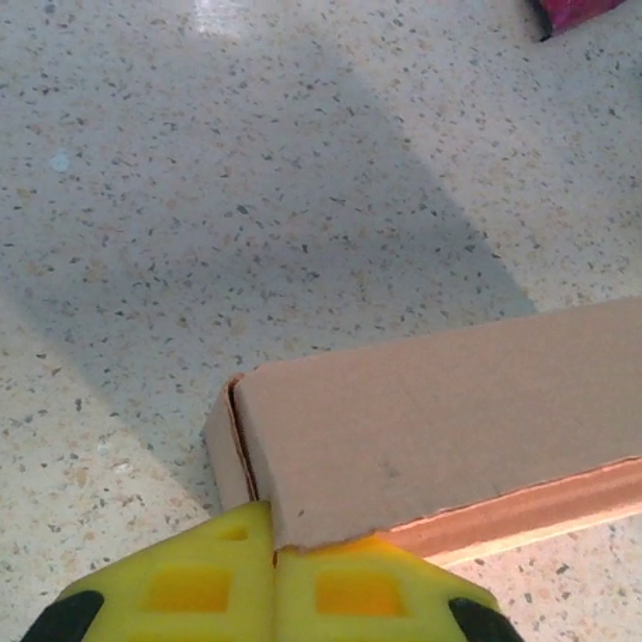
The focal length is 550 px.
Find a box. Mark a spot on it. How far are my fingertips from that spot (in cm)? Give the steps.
Where the fingertips would meet: at (274, 538), depth ~ 9.3 cm
Box: at (490, 437), depth ~ 9.9 cm
Ahead = object depth - fingertip depth = 9.9 - 9.3 = 0.6 cm
Right of the fingertips ~ 3.9 cm
Down from the fingertips ~ -1.6 cm
Total distance = sqrt(ahead**2 + right**2 + down**2) = sqrt(0.6**2 + 3.9**2 + (-1.6)**2) = 4.3 cm
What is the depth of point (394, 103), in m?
0.243
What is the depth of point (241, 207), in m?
0.219
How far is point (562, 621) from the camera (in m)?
0.201
